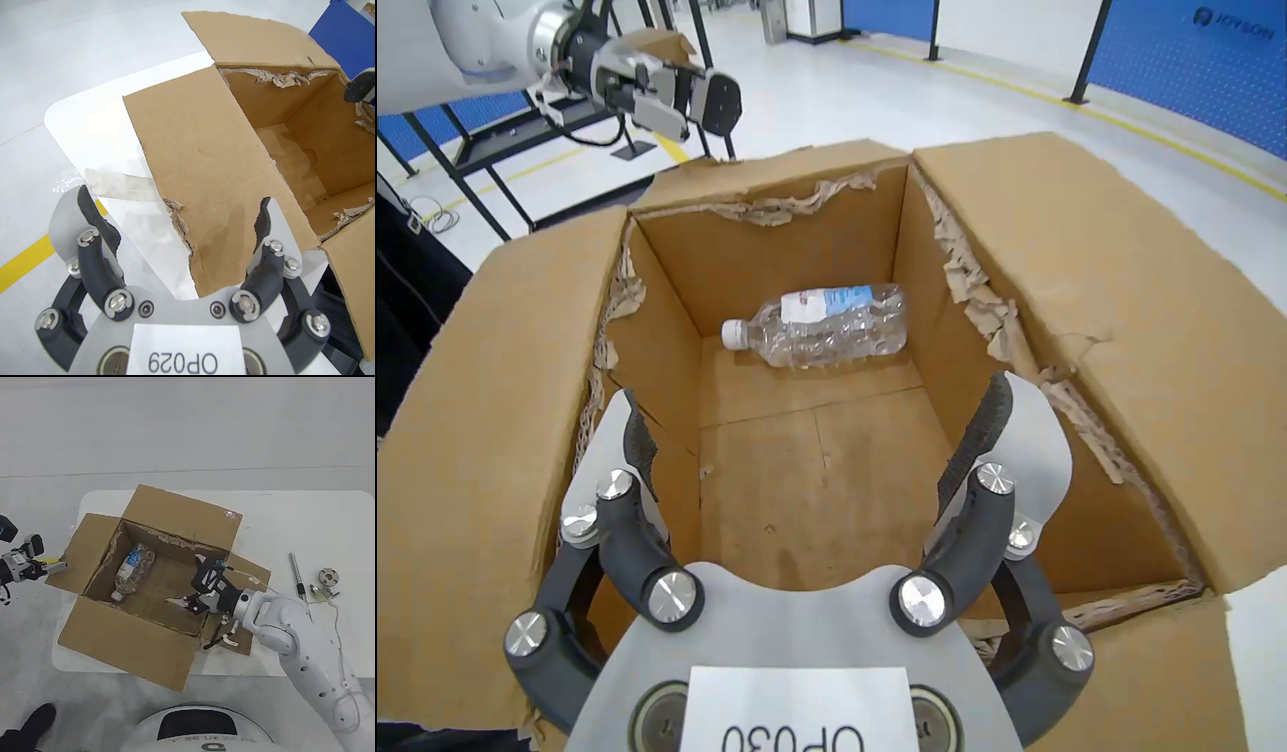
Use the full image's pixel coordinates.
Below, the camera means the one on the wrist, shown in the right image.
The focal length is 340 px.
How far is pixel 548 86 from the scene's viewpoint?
308 millimetres

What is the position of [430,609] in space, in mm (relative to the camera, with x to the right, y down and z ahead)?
(-144, 90, 122)

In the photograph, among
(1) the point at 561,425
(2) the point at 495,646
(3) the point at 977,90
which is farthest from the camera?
(3) the point at 977,90

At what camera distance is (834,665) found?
0.050 m

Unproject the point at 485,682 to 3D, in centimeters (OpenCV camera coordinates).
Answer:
(-10.8, 10.4, 10.8)

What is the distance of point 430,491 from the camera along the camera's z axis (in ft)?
0.492

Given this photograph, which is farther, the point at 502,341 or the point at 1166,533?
the point at 502,341

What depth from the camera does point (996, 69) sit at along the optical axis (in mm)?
2468

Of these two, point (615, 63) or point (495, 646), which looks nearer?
point (495, 646)

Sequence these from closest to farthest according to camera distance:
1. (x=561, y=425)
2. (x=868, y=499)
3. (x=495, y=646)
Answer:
(x=495, y=646) < (x=561, y=425) < (x=868, y=499)

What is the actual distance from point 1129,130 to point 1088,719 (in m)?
3.006

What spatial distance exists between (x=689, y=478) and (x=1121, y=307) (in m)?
0.301

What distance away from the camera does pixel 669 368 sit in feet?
0.942

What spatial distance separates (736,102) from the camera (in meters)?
0.352

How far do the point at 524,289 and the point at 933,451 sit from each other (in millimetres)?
324

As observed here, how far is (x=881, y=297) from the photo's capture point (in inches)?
12.62

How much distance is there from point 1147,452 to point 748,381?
0.300 metres

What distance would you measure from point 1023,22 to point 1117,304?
11.451 ft

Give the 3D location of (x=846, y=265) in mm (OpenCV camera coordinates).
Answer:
(37, -107, 343)

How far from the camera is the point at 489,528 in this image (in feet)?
0.456

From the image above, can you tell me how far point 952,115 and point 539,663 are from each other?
9.527 feet

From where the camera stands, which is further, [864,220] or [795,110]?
[795,110]

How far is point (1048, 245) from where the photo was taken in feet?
0.605
